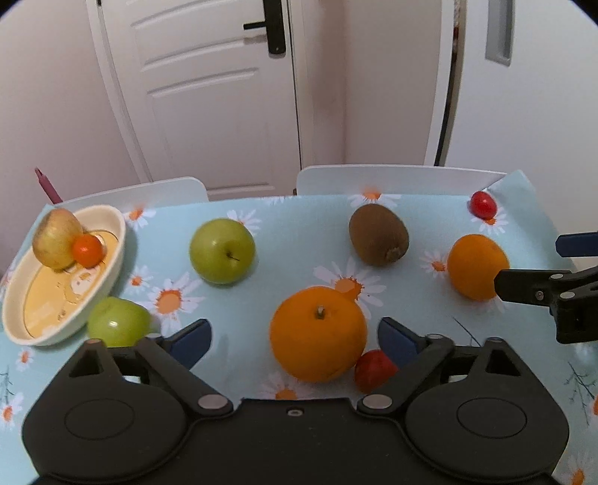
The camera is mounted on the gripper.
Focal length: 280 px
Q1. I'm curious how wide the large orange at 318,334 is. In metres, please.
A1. 0.058 m

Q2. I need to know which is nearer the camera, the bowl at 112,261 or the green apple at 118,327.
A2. The green apple

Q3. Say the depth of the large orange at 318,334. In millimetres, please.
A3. 149 mm

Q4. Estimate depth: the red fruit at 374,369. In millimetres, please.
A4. 151 mm

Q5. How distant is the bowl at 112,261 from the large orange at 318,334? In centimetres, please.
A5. 19.3 cm

